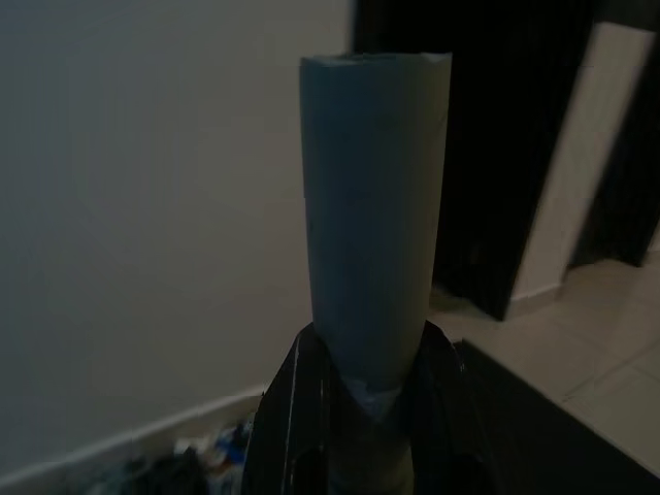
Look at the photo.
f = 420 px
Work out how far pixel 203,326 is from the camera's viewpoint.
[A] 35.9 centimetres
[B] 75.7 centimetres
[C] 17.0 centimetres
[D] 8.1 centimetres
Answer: [B] 75.7 centimetres
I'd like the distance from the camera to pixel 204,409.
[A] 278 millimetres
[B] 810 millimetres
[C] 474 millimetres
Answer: [B] 810 millimetres
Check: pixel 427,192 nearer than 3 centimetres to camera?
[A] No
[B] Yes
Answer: [A] No
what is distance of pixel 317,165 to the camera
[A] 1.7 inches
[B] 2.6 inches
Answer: [B] 2.6 inches
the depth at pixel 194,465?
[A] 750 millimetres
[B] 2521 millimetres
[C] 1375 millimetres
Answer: [A] 750 millimetres
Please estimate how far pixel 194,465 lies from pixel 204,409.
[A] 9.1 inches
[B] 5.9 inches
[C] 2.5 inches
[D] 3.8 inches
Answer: [D] 3.8 inches
